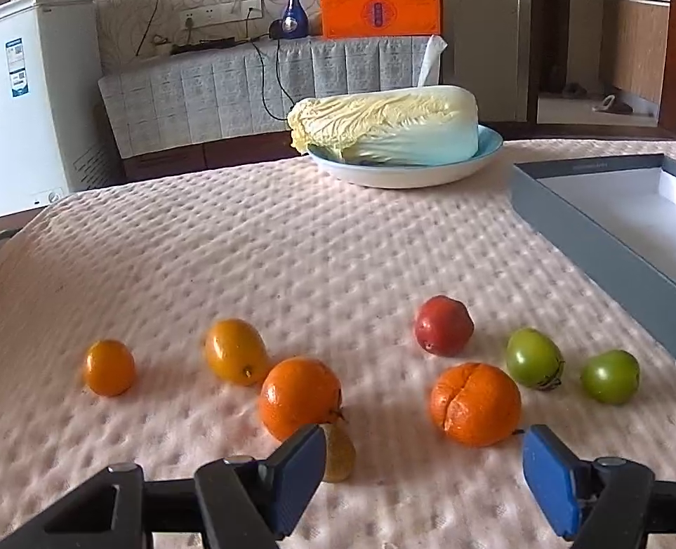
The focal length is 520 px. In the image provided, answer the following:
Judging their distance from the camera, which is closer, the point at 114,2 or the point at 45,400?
the point at 45,400

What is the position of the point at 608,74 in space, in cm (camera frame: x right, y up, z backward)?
(182.5, 144.5, -312.3)

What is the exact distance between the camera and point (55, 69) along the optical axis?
1516 mm

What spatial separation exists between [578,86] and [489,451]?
3.710 meters

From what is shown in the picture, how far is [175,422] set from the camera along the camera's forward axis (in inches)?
10.03

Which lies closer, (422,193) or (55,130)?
(422,193)

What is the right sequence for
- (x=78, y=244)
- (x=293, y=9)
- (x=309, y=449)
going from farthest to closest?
(x=293, y=9) > (x=78, y=244) > (x=309, y=449)

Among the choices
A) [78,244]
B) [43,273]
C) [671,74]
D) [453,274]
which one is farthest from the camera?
[671,74]

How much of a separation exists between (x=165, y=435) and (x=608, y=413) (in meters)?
0.221

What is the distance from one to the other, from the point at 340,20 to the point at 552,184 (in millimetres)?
1489

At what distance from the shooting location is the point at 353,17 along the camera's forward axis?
1664 mm

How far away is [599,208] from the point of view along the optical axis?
42.1 cm

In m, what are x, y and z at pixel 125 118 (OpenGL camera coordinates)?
(-0.799, 0.575, -1.771)

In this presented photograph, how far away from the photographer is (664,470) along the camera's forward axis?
0.187m

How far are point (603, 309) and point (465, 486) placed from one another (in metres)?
0.165

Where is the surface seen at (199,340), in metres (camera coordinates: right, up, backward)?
(-0.087, -0.039, -0.317)

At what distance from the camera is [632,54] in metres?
2.798

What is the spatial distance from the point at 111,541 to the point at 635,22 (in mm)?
3641

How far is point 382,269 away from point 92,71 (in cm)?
196.3

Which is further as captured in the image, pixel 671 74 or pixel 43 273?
pixel 671 74

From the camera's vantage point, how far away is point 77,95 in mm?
1694

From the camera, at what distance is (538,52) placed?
2082 mm

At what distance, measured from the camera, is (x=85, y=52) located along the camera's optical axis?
176.2cm
